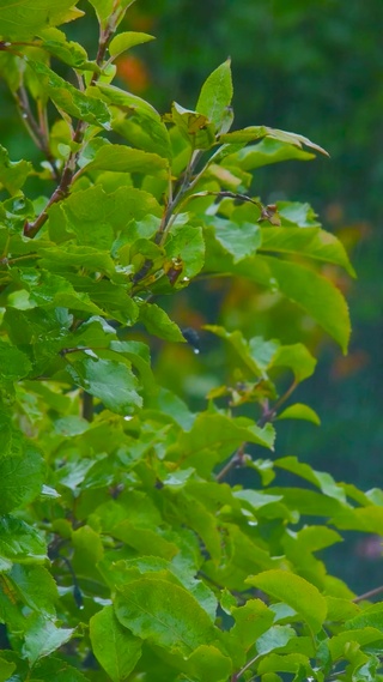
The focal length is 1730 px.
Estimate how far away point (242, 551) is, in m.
1.02
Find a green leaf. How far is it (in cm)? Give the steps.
Location: (303, 291)
Endpoints: (251, 258), (350, 324)
Size in the image = sqrt((350 - 251)**2 + (324 - 258)**2) = 119 px
Actual size ~ 7.5 cm
Distance = focal length * actual size / size in the image = 1730 * 7.5 / 119 = 109.0 cm
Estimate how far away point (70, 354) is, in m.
0.89
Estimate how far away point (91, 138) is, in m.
0.91
